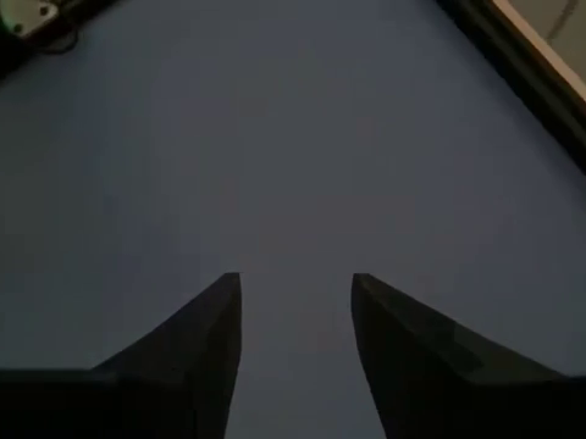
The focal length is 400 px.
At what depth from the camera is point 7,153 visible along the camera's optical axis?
1.204 feet

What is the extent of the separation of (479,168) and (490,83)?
67 millimetres

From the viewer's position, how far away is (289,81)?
334mm

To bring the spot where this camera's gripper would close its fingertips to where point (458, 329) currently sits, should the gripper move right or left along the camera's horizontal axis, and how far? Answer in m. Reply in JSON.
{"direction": "right", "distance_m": 0.028}

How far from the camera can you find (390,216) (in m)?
0.301

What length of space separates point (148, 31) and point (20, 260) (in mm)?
245

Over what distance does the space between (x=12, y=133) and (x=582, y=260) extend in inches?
19.37

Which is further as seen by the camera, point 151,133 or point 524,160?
point 151,133

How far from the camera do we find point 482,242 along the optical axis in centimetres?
28.8

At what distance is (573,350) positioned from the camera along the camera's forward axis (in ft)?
0.881

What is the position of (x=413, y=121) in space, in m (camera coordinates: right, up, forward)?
(0.091, 0.075, 0.312)

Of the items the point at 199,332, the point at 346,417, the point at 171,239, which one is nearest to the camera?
the point at 199,332

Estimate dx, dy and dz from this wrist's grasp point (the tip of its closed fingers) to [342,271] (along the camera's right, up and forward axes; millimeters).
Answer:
(34, -20, 189)

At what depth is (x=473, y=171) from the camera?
11.75 inches

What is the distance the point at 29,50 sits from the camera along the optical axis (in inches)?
14.78

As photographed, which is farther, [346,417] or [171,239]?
[171,239]

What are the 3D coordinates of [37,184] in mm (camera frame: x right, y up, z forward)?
(-241, 33, 355)

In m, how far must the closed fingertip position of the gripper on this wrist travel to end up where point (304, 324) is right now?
0.195

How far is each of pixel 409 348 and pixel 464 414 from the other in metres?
0.016

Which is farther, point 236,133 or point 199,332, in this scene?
point 236,133

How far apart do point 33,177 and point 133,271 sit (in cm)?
14.4

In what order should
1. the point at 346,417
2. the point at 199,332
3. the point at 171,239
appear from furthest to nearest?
1. the point at 171,239
2. the point at 346,417
3. the point at 199,332

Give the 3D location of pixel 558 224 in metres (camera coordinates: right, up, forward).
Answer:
(0.180, -0.004, 0.283)

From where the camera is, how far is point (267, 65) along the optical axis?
340mm

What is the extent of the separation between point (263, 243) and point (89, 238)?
157mm

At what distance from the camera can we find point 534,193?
289 mm

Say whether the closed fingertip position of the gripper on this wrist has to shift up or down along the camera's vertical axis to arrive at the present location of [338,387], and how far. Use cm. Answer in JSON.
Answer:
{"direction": "down", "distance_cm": 10.0}
